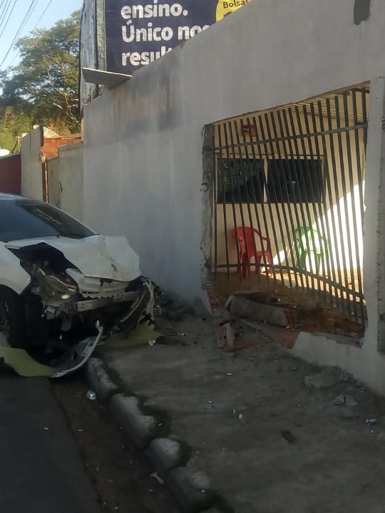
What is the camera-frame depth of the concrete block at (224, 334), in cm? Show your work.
Opposite edges: (226, 321), (226, 350)
Physical size across the line of sight ~ 29.8 cm
Apparent size = 350 - 321 = 29 px
Focal length ~ 690 px
Distance = focal length * physical size / apparent size = 690 * 29.8 / 29 = 709.0 cm
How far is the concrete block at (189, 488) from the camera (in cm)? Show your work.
Opposite edges: (188, 466), (188, 511)
Physical size across the line of sight ~ 25.9 cm
Apparent size = 511 - 466 = 45 px
Distance = focal length * physical size / apparent size = 690 * 25.9 / 45 = 397.1 cm
